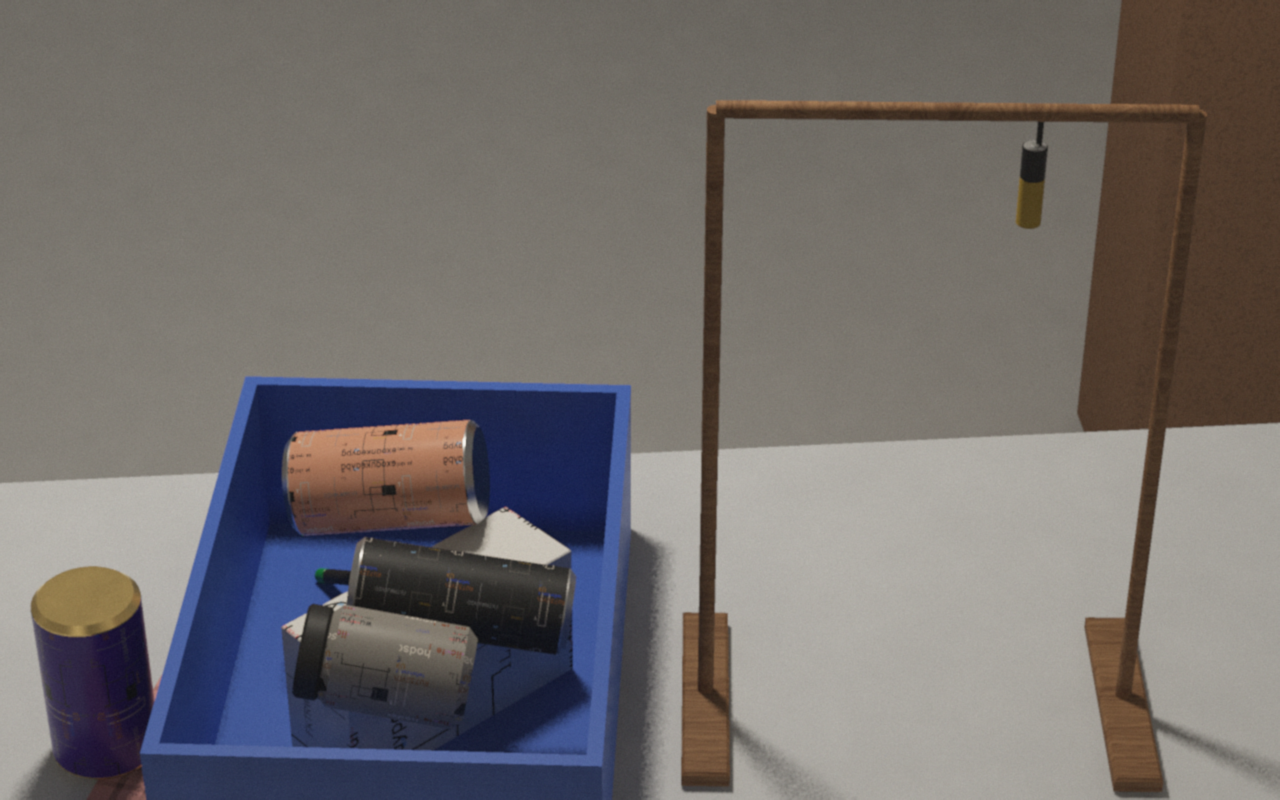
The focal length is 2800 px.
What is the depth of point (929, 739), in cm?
176.5
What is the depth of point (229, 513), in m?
1.787
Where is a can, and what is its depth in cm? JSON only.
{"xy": [467, 592], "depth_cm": 166.9}
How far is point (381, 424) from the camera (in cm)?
189.4
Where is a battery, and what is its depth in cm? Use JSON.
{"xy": [1031, 184], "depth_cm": 156.4}
